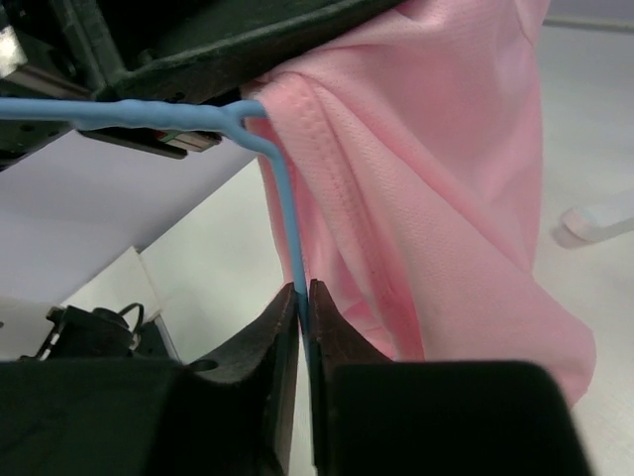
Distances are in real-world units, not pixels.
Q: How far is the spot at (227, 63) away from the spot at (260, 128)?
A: 23 millimetres
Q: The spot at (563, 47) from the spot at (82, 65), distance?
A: 630 millimetres
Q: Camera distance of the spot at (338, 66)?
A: 103 millimetres
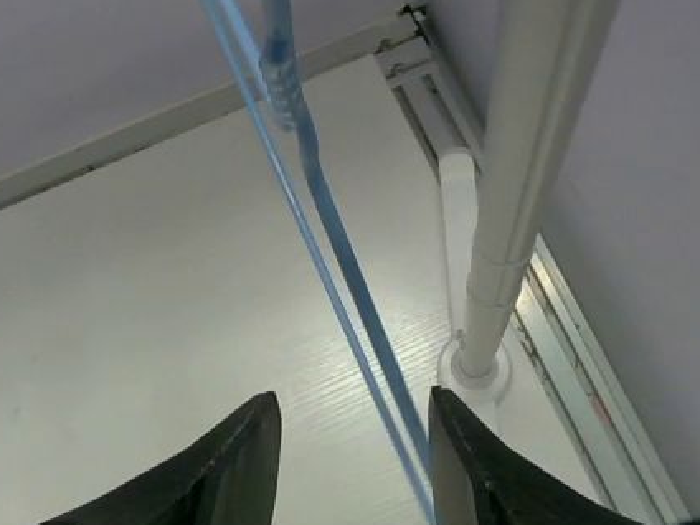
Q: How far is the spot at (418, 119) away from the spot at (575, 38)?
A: 493 millimetres
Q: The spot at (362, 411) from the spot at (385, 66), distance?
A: 318 millimetres
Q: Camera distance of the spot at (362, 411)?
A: 520 millimetres
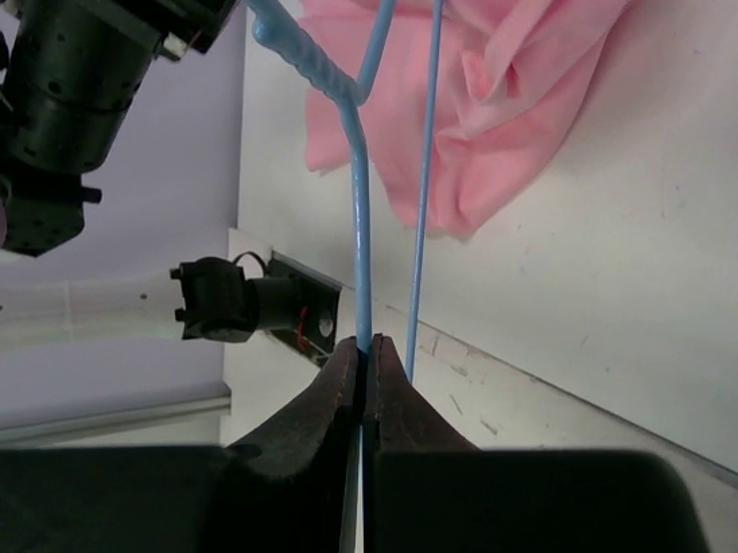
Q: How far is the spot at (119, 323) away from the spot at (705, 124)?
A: 510 millimetres
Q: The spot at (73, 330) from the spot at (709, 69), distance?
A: 540 millimetres
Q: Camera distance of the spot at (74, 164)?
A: 302 millimetres
